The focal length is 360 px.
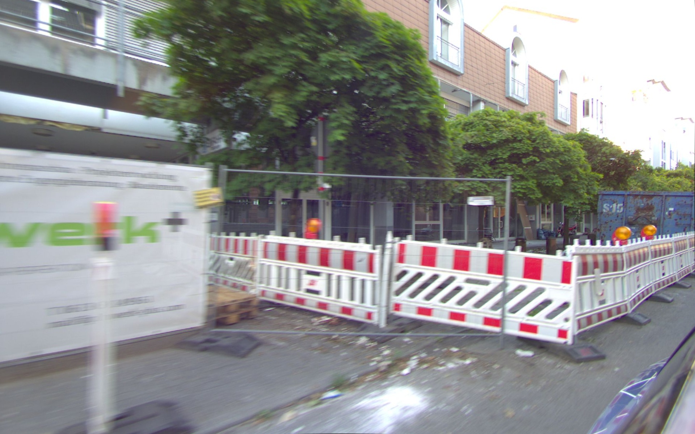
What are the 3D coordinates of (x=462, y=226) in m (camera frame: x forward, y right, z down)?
(20.20, 6.70, 0.76)

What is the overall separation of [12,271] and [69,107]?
7.53m

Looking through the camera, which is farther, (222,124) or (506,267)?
(506,267)

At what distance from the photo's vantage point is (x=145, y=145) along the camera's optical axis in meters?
11.0

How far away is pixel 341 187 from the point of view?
655cm

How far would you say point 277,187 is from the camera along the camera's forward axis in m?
6.15

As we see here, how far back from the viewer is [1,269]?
2.99 m

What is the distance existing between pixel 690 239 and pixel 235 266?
11.5 m

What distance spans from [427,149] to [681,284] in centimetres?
681

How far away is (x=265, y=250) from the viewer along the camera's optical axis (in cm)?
551

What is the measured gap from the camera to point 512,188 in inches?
358

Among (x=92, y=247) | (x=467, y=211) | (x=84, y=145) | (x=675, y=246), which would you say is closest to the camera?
(x=92, y=247)

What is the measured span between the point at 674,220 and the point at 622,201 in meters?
1.43

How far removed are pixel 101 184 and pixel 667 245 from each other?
10179mm

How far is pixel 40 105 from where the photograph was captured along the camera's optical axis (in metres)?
8.40

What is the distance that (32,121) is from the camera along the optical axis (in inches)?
329

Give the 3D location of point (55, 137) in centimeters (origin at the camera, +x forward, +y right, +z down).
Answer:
(1042, -833, -211)

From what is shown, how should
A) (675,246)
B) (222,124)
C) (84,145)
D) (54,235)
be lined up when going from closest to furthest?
(54,235)
(222,124)
(675,246)
(84,145)

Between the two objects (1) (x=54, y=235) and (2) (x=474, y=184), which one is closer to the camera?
(1) (x=54, y=235)

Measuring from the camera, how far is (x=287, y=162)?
22.9 feet

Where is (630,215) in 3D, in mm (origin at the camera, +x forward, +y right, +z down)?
(11969, 9569, 73)

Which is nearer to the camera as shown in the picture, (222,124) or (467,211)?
(222,124)

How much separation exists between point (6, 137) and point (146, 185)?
1045 cm
